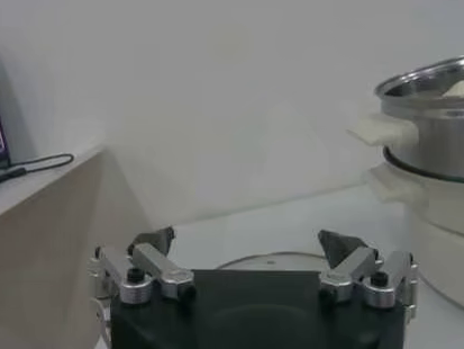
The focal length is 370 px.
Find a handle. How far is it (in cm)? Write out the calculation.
Location: (380, 128)
Opposite edges: (350, 128), (417, 132)
Apparent size = sqrt((417 - 350)^2 + (132 - 128)^2) = 67 px
Actual size ≈ 6.7 cm
Distance from the camera = focal length * actual size / apparent size = 370 * 6.7 / 67 = 37.0 cm
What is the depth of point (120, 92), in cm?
71.3
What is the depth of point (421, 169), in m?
0.355
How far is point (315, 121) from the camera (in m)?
0.698
